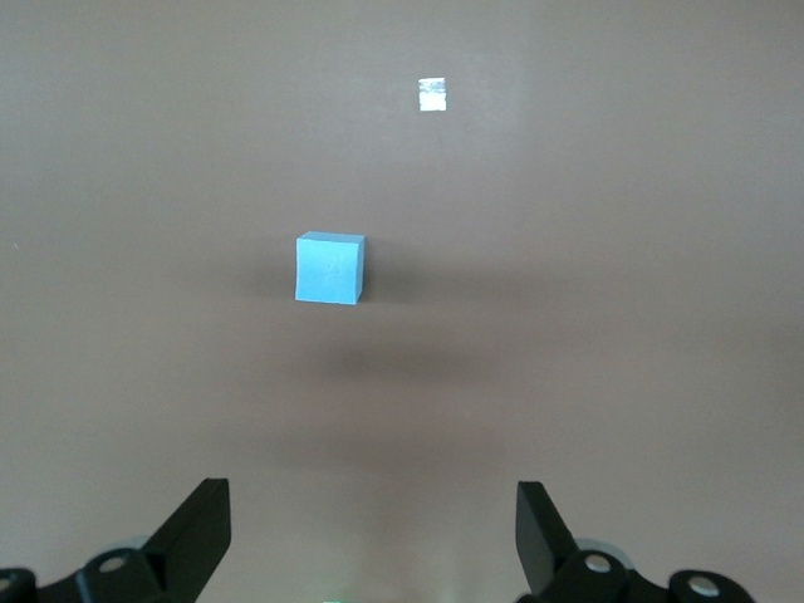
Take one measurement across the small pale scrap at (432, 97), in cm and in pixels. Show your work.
Real size ≈ 3.0 cm
Endpoints: (432, 78), (432, 111)
Size in pixels = 111 - 78 = 33 px
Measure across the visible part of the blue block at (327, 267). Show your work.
Real size ≈ 6.3 cm
Endpoints: (296, 266), (362, 269)
Size in pixels = √((362 - 296)² + (269 - 266)²) = 66 px
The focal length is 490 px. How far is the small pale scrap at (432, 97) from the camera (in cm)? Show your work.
Depth = focal length · real size / size in pixels = 490 · 3.0 / 33 = 44.5 cm
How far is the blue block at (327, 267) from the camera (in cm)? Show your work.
Depth = focal length · real size / size in pixels = 490 · 6.3 / 66 = 46.8 cm
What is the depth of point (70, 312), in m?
0.546
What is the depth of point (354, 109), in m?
0.479
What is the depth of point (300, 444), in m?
0.588
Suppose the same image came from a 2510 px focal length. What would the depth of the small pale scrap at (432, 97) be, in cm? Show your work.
Depth = focal length · real size / size in pixels = 2510 · 3.0 / 33 = 228.2 cm
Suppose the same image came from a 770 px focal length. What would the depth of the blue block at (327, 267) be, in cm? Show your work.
Depth = focal length · real size / size in pixels = 770 · 6.3 / 66 = 73.5 cm
